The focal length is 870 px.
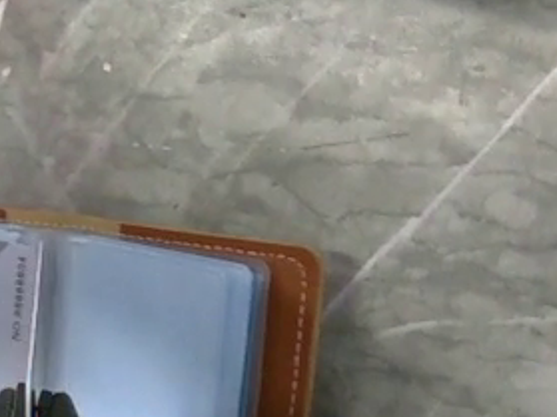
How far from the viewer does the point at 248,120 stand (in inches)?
8.76

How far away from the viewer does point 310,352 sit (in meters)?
0.202

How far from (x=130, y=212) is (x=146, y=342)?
0.038 m

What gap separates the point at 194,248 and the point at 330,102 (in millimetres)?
46

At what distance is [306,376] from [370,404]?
1.9cm

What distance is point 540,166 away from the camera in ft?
0.647

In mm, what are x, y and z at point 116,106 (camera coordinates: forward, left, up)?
(238, 45, 28)

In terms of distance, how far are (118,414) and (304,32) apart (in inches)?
4.16

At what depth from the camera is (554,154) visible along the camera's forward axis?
196mm

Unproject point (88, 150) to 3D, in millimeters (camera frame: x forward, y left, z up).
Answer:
(242, 53, 16)

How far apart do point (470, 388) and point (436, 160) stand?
50mm

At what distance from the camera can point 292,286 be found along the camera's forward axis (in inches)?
7.96

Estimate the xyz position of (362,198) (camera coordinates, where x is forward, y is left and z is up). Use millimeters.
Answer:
(212, -18, 2)

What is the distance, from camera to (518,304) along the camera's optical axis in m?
0.198

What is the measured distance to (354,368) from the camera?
0.695 ft

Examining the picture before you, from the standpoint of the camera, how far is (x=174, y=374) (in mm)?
213

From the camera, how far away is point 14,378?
0.240 m

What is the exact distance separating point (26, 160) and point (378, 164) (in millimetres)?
104
